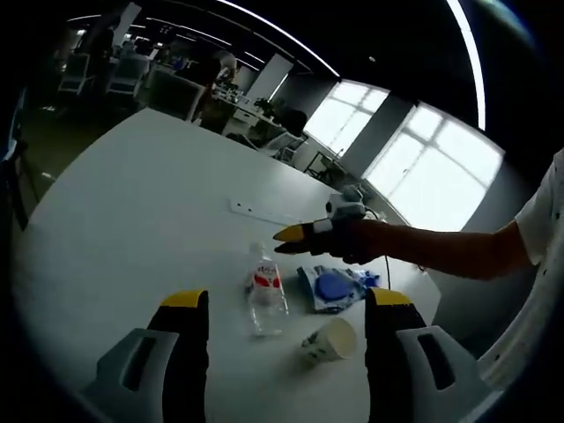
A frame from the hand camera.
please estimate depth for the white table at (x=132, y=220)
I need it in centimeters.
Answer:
24.5 centimeters.
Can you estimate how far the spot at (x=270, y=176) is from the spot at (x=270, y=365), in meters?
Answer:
roughly 0.716 meters
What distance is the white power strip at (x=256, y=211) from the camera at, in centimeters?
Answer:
Approximately 51.8 centimeters.
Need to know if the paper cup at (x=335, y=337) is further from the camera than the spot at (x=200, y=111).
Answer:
No
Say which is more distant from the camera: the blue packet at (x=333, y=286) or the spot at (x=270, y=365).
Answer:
The blue packet at (x=333, y=286) lies farther out.
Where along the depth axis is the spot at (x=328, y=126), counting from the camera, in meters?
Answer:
Depth: 3.846 meters.
